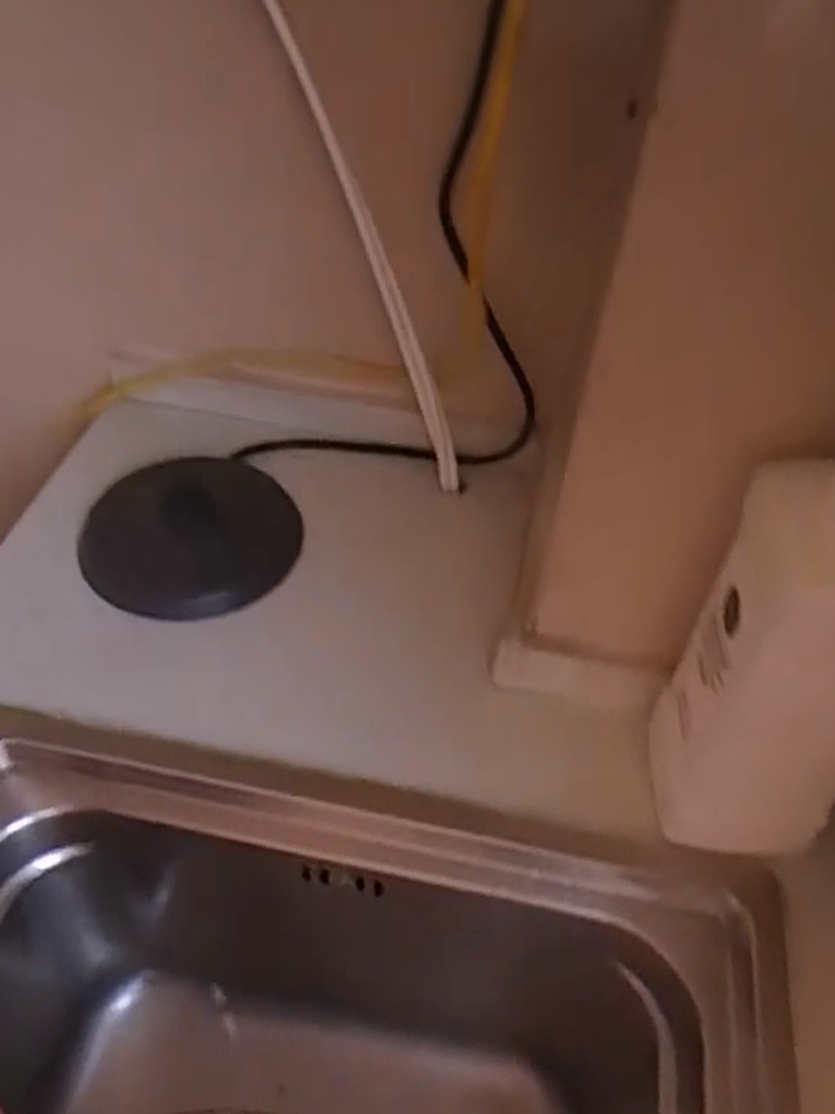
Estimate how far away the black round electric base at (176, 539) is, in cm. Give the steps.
Edges: (77, 539), (303, 539)
Actual size ≈ 14.9 cm
Size in pixels = 303 - 77 = 226 px
Focal length ≈ 890 px
Distance from the camera = focal length × actual size / size in pixels = 890 × 14.9 / 226 = 58.7 cm
